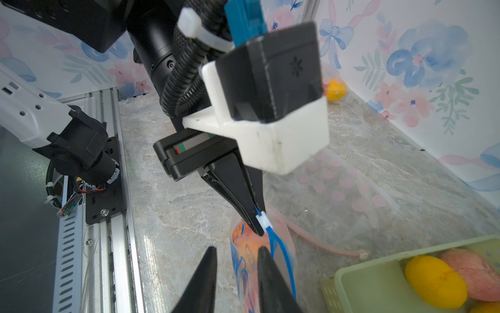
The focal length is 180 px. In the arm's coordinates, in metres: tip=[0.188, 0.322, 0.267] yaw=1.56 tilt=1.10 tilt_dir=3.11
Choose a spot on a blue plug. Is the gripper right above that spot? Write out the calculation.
Blue plug: pixel (246, 19)
Spot straight below the gripper: (232, 284)
Error right in the picture ≈ -0.003 m
Error up in the picture ≈ 0.053 m
Picture right, in the arm's axes = (cos(yaw), sin(yaw)) = (cos(1.56), sin(1.56)) = (0.011, 1.000)
Picture up, in the arm's axes = (-sin(yaw), cos(yaw)) = (-1.000, 0.011)
Move = error right × picture right + error up × picture up = -0.003 × (0.011, 1.000) + 0.053 × (-1.000, 0.011) = (-0.053, -0.002) m
Target = tip + move = (0.188, 0.322) + (-0.053, -0.002) = (0.135, 0.320) m
Distance to move = √((-0.053)² + (-0.002)²) = 0.053 m
Lined up (within 0.02 m)? 0.053 ≥ 0.02, so no
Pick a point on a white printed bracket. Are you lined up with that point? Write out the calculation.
White printed bracket: pixel (273, 143)
Spot straight below the gripper: (232, 284)
Error right in the picture ≈ 0.008 m
Error up in the picture ≈ 0.023 m
Picture right, in the arm's axes = (cos(yaw), sin(yaw)) = (cos(1.56), sin(1.56)) = (0.011, 1.000)
Picture up, in the arm's axes = (-sin(yaw), cos(yaw)) = (-1.000, 0.011)
Move = error right × picture right + error up × picture up = 0.008 × (0.011, 1.000) + 0.023 × (-1.000, 0.011) = (-0.023, 0.008) m
Target = tip + move = (0.188, 0.322) + (-0.023, 0.008) = (0.165, 0.330) m
Distance to move = √((-0.023)² + 0.008²) = 0.024 m
Lined up (within 0.02 m)? 0.024 ≥ 0.02, so no
